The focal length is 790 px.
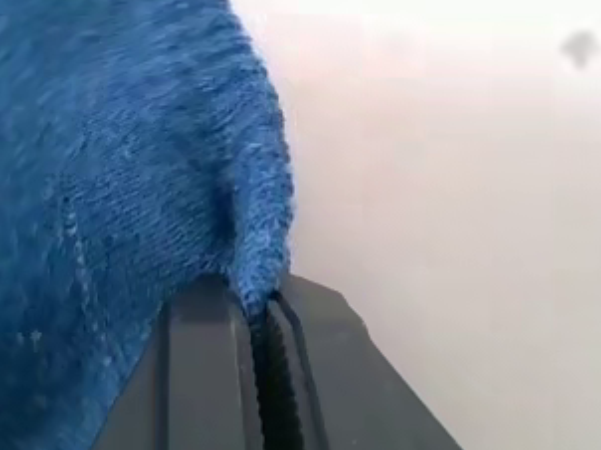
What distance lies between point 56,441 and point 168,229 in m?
0.030

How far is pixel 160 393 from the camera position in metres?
0.068

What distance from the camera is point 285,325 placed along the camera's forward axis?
79 mm

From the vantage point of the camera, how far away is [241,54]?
11.0cm

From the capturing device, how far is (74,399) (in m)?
0.093

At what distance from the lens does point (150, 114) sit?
0.345 ft

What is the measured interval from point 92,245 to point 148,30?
0.035 m

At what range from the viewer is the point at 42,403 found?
93 mm

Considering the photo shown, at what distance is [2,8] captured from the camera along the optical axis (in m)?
0.113

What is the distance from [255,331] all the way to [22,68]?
55mm

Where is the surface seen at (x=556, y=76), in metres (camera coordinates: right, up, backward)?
(0.056, 0.033, -0.183)

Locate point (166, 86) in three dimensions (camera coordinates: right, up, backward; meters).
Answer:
(-0.019, 0.019, -0.107)

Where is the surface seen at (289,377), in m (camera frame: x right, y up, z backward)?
(-0.001, -0.014, -0.072)

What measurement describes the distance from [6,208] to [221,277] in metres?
0.034

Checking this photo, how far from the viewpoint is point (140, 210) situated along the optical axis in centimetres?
10.0

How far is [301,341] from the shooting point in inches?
2.97
